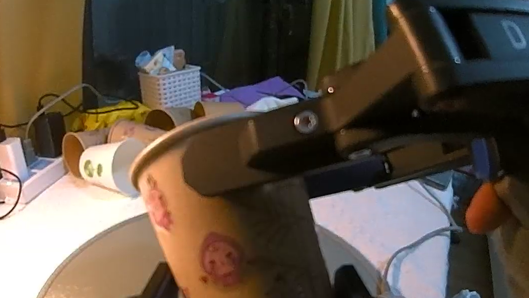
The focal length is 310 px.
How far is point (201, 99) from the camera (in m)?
0.605
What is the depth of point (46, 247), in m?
0.280
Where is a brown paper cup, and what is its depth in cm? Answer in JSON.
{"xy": [243, 254], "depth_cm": 8.9}
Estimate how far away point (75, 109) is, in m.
0.478
